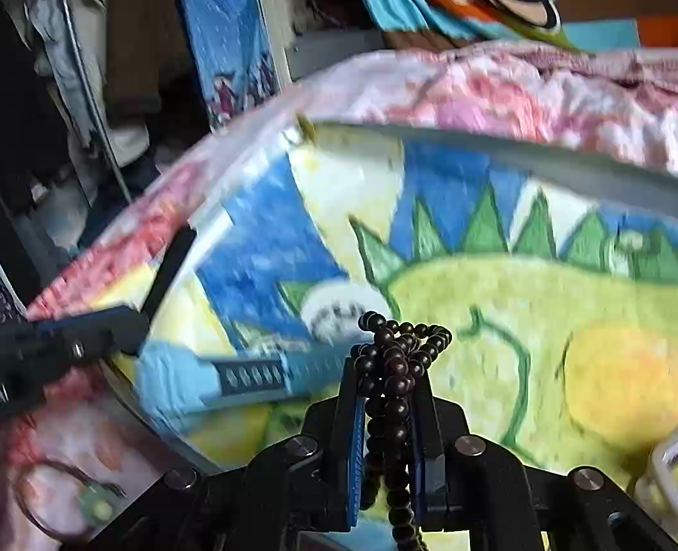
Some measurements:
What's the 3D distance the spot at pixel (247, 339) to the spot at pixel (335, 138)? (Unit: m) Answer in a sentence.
As the crow flies, the spot at pixel (247, 339) to the spot at pixel (335, 138) is 0.179 m.
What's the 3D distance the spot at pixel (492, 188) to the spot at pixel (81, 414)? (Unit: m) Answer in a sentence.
As the crow flies, the spot at pixel (492, 188) to the spot at pixel (81, 414) is 0.308 m.
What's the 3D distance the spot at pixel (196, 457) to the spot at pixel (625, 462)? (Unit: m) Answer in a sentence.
As the crow flies, the spot at pixel (196, 457) to the spot at pixel (625, 462) is 0.187 m.
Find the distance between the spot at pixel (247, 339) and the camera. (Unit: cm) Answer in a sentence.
The spot at pixel (247, 339) lies at roughly 21.9 cm from the camera.
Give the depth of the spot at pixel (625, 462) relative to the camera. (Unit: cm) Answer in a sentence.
The depth of the spot at pixel (625, 462) is 12.1 cm.
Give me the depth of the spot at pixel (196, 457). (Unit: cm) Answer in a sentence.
The camera is separated from the spot at pixel (196, 457) by 15.3 cm.
